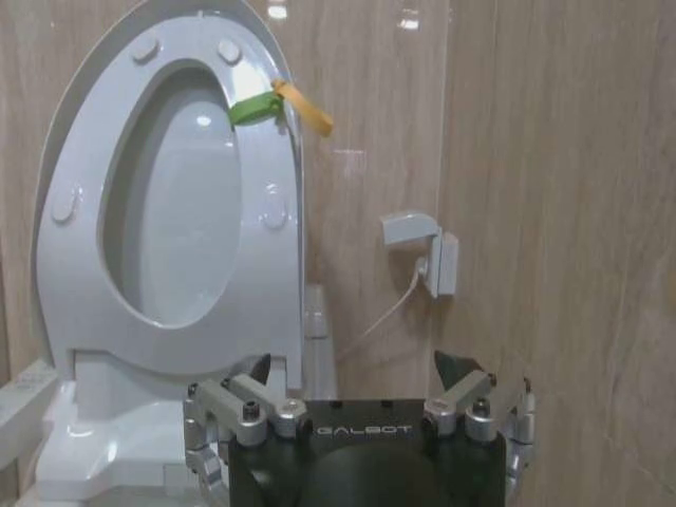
1. The surface at (220, 170) closer than 0.7 m to the lens? True or false?
True.
2. farther from camera: the surface at (221, 432) than the surface at (475, 243)? True or false?
False.
3. Can you tell me which is farther away, the surface at (218, 254) or the surface at (609, 262)?
The surface at (218, 254).
